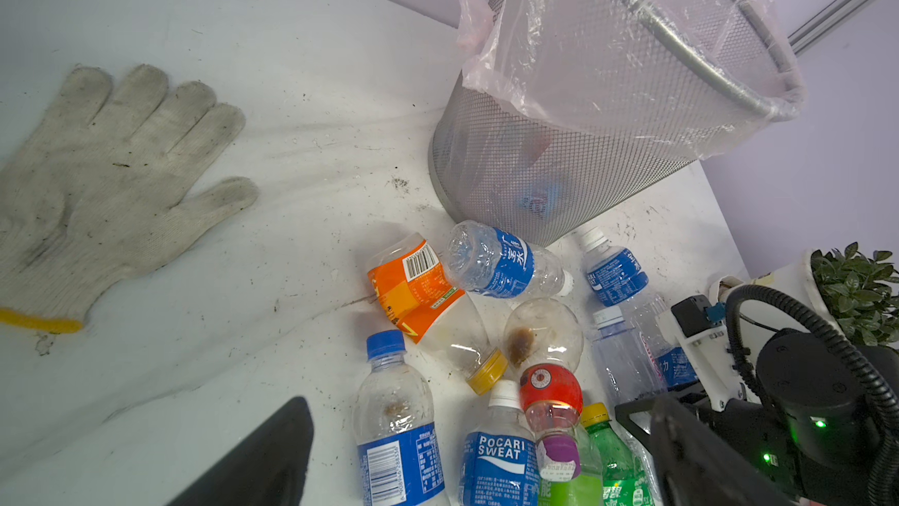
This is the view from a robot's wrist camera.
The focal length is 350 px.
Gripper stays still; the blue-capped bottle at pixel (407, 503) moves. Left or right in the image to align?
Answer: right
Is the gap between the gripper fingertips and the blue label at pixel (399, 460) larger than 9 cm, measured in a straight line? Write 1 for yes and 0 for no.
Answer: 1
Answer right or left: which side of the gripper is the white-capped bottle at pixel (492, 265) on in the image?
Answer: right
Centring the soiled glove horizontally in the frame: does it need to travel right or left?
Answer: right
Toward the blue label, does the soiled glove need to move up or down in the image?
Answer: down
